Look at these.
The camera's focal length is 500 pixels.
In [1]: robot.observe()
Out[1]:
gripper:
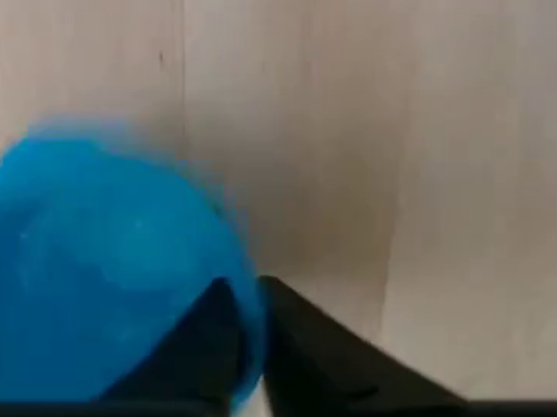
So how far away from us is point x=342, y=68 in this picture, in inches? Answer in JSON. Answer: {"value_in": 4.2}
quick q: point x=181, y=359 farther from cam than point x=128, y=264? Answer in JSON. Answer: {"value": false}
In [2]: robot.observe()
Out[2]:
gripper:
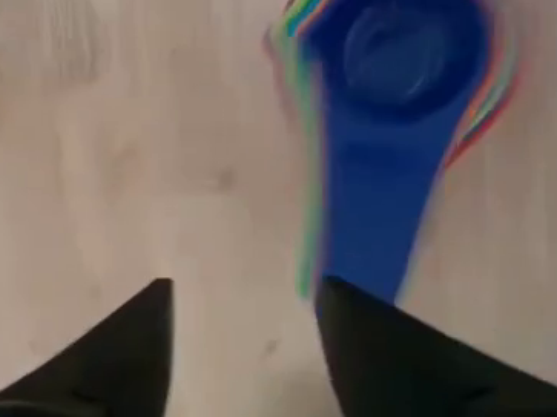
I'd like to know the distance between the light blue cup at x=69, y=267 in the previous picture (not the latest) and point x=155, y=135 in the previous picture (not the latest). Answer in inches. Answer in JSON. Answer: {"value_in": 1.6}
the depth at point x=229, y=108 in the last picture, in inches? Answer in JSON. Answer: {"value_in": 9.8}
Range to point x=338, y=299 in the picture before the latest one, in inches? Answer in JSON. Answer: {"value_in": 4.8}
